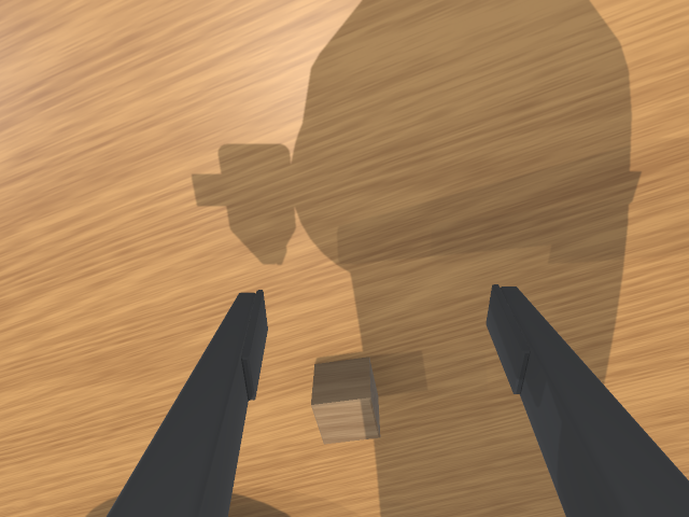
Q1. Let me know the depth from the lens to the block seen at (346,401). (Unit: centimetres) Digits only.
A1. 18.7

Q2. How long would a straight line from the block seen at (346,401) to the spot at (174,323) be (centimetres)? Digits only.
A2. 7.3

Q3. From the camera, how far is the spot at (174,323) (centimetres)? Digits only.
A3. 19.7

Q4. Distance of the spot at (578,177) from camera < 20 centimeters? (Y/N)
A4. Y

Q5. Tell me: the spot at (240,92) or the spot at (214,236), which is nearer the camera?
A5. spot at (240,92)

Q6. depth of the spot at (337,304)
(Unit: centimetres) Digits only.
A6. 19.1

